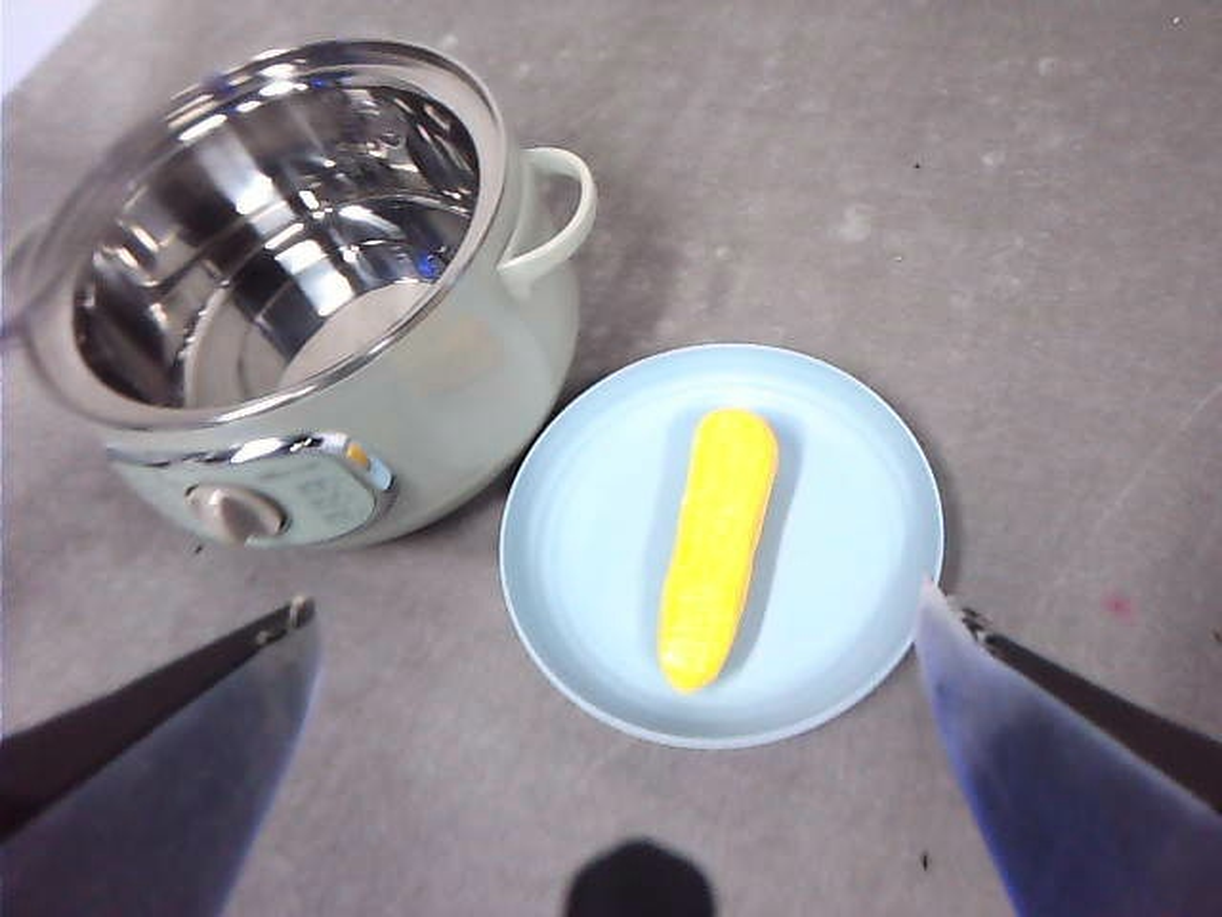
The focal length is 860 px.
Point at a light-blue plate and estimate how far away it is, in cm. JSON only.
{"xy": [850, 543], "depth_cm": 39.2}
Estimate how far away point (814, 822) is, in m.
0.060
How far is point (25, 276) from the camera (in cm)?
40.9
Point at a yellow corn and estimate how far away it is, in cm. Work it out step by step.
Location: (732, 467)
Opposite edges: (674, 543), (752, 558)
Apparent span = √((752 − 674)² + (558 − 543)²) = 79 px
Actual span ≈ 3.4 cm
Distance = focal length × actual span ÷ apparent span = 860 × 3.4 ÷ 79 = 37.0 cm
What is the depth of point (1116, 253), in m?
0.445
